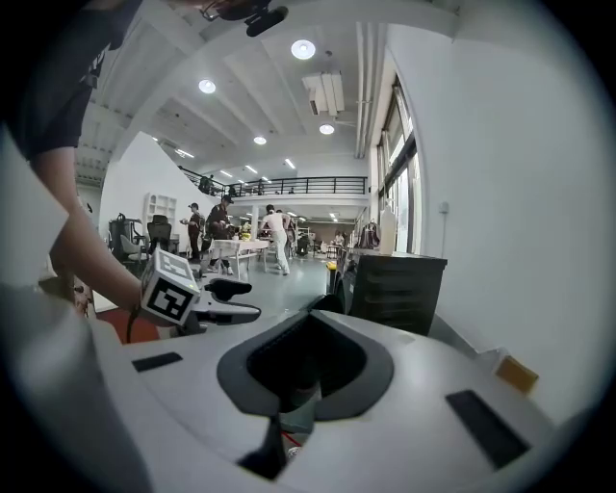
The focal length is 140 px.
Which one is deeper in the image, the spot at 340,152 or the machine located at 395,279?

the spot at 340,152

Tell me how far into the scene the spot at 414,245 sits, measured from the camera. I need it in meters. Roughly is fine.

2.1 m

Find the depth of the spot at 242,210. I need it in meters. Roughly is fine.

6.7 m

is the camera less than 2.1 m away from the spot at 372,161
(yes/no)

no

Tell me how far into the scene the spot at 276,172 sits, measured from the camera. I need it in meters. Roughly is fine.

6.3 m

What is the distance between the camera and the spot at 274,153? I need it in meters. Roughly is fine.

5.8 m

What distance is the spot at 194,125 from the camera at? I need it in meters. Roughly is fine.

4.2 m

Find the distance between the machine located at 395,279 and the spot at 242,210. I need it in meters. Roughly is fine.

7.4 m

